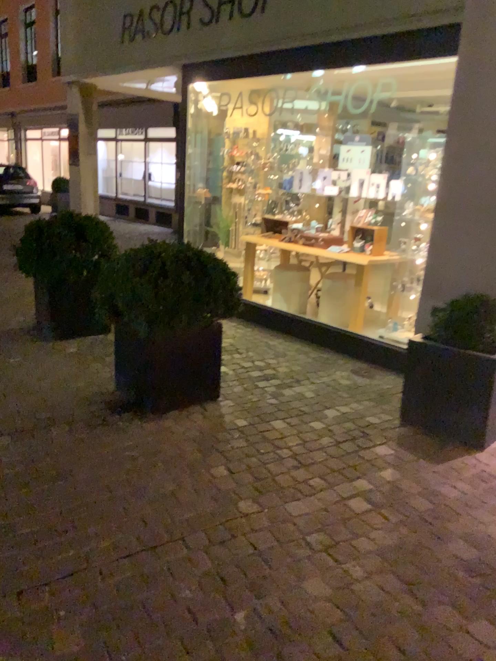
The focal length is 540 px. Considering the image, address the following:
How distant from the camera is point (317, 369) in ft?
13.6

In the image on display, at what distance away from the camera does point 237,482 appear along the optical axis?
101 inches

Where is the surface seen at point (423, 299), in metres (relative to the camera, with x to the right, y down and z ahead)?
(1.22, -0.16, 3.75)

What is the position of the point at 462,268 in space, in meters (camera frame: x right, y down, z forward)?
(1.40, -0.36, 3.54)

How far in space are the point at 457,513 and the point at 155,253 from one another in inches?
80.0

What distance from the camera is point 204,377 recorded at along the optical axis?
3.41 meters

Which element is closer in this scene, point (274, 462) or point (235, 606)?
point (235, 606)

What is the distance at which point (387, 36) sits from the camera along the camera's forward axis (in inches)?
149

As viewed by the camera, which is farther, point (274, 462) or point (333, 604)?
point (274, 462)

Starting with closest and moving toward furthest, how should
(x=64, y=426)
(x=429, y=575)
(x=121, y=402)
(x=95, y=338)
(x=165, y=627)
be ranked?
(x=165, y=627), (x=429, y=575), (x=64, y=426), (x=121, y=402), (x=95, y=338)

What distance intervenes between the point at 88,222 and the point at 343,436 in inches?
108

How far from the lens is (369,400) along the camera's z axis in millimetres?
3566

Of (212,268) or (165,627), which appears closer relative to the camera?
(165,627)

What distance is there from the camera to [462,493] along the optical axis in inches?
99.2

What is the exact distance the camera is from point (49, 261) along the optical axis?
14.1ft

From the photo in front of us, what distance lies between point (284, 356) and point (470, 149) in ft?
6.58

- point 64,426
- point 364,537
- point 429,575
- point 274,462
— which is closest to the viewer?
point 429,575

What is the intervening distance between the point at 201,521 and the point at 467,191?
2.60 metres

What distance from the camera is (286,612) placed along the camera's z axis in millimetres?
1796

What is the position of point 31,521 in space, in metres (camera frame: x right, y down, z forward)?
(-0.88, 0.80, 2.20)

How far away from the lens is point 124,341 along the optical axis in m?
3.11

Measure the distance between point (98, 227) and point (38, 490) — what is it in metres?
2.61

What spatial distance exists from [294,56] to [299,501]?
351 centimetres
